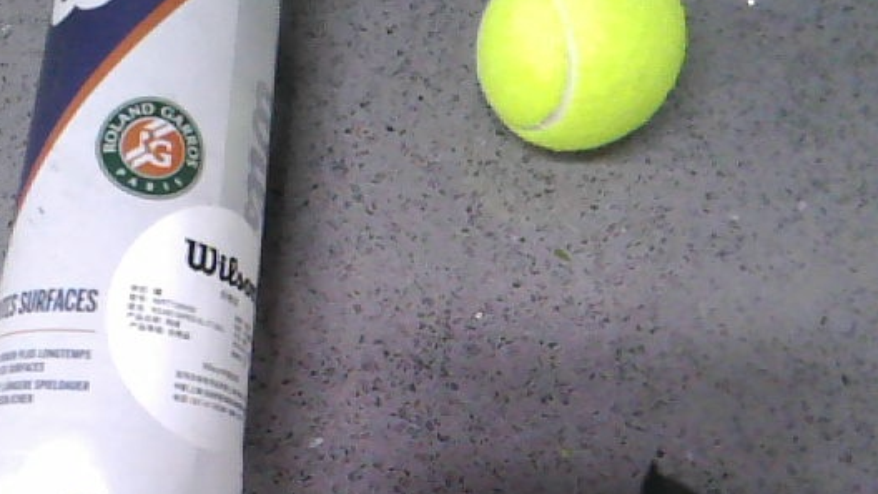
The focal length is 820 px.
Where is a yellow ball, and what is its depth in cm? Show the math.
Position in the image: (581, 47)
Opposite edges: (478, 47), (684, 47)
Apparent size = 684 - 478 = 206 px
True size ≈ 6.5 cm
Depth = focal length · true size / apparent size = 820 · 6.5 / 206 = 25.9 cm
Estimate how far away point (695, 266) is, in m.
0.287
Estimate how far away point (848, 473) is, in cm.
26.5
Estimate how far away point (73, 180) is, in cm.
22.4
